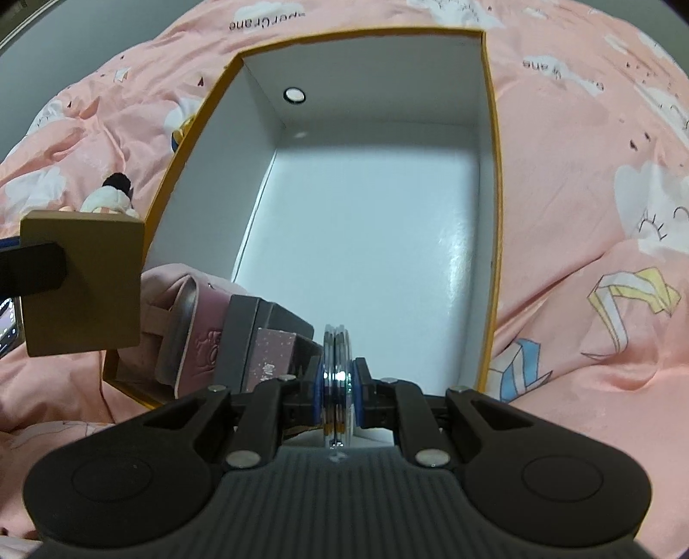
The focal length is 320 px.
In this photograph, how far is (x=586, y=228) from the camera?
204 millimetres

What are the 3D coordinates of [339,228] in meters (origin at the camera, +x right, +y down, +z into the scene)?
(0.000, -0.049, 0.277)

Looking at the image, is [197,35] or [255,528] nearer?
[255,528]

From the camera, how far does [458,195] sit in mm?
256

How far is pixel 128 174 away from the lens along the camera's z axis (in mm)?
342

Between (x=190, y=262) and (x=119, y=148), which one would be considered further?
(x=119, y=148)

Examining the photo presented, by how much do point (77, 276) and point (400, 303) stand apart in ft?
0.69

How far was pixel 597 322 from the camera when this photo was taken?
14.9 centimetres

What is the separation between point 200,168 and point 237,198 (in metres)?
0.06

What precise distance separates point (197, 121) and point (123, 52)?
63.8 centimetres

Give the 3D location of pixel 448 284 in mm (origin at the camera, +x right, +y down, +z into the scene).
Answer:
(82, -1, 237)

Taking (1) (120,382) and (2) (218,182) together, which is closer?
(1) (120,382)

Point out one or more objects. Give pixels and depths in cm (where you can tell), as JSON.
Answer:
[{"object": "pink pouch", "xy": [194, 327], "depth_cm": 17.4}, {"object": "round silver compact mirror", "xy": [338, 383]}, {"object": "lit phone screen", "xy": [9, 318]}]

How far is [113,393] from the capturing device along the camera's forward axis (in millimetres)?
242

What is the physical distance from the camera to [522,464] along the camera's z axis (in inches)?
1.87

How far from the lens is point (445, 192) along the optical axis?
26.0 centimetres

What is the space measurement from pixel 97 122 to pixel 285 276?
19.32 inches

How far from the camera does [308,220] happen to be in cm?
28.8
